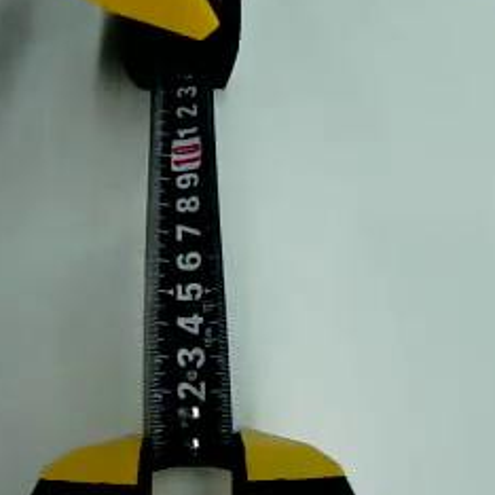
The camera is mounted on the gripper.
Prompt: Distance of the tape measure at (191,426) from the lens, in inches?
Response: Approx. 4.3 inches.

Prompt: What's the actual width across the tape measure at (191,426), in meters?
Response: Approx. 0.022 meters.

